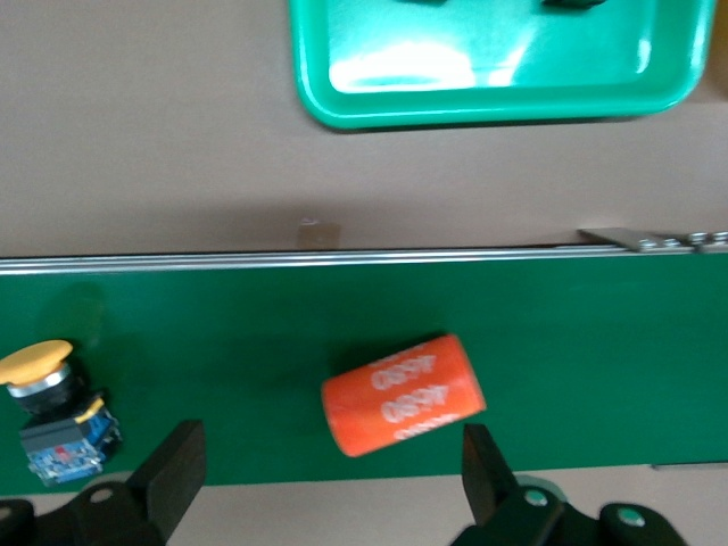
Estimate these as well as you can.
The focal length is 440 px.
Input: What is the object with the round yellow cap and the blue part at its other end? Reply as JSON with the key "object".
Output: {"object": "mushroom-head push button"}
Input: Actual length of the orange cylinder @ [403, 394], please. Reply in plain English.
Output: End to end, the orange cylinder @ [403, 394] spans about 3.2 in.
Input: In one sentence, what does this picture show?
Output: It shows a gripper's view of an orange cylinder and a yellow-capped push button lying on a green strip, with a green tray beyond it.
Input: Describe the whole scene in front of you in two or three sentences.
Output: A green conveyor-like strip with a metal rail runs across a light grey-beige surface, and two objects lie on it: an orange cylinder with white lettering and a device with a yellow mushroom-shaped cap. Beyond the rail is a shiny green tray. The black fingers of my gripper reach in from the bottom of the view.
